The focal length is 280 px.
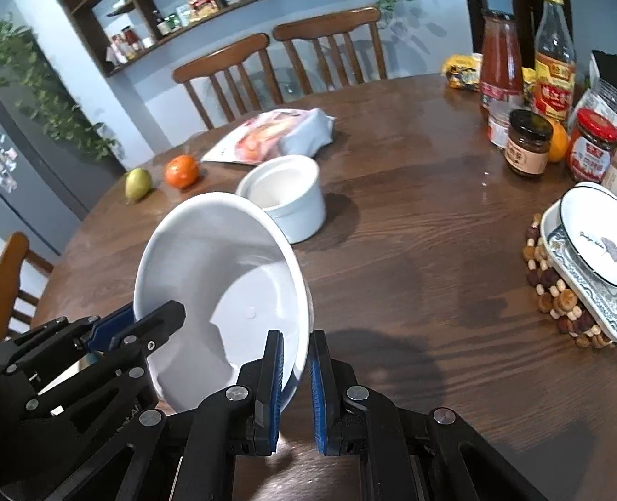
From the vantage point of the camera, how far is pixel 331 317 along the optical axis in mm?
237

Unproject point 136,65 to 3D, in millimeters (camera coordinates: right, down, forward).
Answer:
(-848, -955, 1012)

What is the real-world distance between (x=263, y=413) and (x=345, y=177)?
12.39 inches

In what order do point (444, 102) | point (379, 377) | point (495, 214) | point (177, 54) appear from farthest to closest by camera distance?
point (177, 54) > point (444, 102) > point (495, 214) > point (379, 377)

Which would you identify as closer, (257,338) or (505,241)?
(257,338)

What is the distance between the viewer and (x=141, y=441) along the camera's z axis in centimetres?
5.0

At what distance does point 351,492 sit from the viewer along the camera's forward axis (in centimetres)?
14.3

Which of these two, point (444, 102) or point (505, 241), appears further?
point (444, 102)

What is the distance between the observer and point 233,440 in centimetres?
6.1

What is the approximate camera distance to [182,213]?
0.141m

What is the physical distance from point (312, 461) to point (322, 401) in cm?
14.0

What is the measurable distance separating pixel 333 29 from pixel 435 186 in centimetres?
99.3

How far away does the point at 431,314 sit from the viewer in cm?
21.2

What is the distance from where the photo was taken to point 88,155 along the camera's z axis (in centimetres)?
107.0

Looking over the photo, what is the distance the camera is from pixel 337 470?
6.15 inches

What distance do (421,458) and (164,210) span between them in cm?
48.0

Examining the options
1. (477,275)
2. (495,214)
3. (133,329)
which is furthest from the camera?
(495,214)

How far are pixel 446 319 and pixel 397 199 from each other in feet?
0.480

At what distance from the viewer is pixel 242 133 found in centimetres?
47.9

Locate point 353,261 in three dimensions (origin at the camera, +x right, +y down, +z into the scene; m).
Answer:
(0.043, 0.010, 0.266)

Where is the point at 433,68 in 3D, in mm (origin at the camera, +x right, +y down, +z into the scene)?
(648, -934, 1131)

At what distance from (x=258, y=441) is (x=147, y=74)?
1598 mm

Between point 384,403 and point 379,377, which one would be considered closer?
point 384,403
